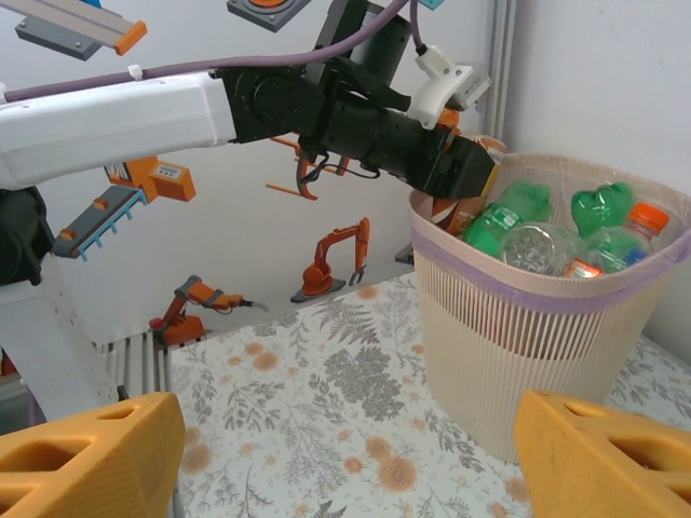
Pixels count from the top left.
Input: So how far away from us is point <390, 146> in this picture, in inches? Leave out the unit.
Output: 15.7
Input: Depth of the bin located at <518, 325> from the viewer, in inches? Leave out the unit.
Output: 15.3
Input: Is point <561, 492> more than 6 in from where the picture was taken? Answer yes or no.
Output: No
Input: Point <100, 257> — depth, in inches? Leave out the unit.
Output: 27.5
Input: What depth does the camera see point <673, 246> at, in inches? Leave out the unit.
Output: 14.2
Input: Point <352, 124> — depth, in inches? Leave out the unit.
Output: 14.7
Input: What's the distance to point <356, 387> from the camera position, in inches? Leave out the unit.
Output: 25.2
